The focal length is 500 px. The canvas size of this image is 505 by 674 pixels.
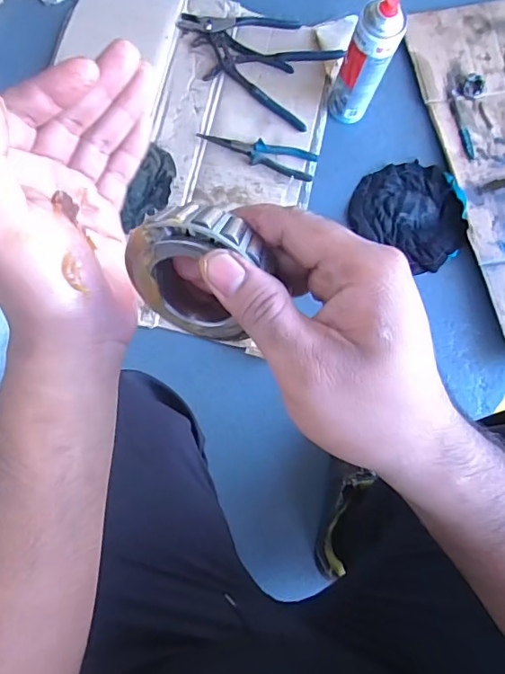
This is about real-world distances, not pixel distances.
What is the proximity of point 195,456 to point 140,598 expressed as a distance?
0.15 m

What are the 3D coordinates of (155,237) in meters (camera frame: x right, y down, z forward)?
(-0.041, -0.042, 0.211)

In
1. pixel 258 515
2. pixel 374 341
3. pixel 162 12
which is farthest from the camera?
pixel 162 12

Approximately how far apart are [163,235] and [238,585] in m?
0.36

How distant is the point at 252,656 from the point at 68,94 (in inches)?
15.03

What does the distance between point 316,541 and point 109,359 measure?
597mm

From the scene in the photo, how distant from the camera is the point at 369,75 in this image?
773mm

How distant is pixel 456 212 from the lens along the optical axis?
83.4 cm

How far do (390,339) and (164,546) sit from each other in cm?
34.9

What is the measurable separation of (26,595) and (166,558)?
8.27 inches

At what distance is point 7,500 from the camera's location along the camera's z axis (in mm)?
233

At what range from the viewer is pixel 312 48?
2.925 ft

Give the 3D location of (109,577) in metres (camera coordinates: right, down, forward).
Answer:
(-0.117, 0.197, 0.412)

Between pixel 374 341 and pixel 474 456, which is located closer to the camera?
pixel 374 341

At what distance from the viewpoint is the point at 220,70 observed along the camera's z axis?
0.87m

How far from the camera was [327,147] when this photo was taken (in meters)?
0.86

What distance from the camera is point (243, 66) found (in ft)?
2.87

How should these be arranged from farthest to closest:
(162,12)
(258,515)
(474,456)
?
1. (162,12)
2. (258,515)
3. (474,456)

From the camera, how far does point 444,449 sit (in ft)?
0.68

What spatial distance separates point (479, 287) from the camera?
0.81 metres

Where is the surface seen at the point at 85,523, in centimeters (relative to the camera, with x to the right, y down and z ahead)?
(-8.8, 9.8, 26.4)

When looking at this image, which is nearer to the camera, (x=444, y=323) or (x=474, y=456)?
(x=474, y=456)

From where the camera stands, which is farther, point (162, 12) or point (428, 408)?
point (162, 12)
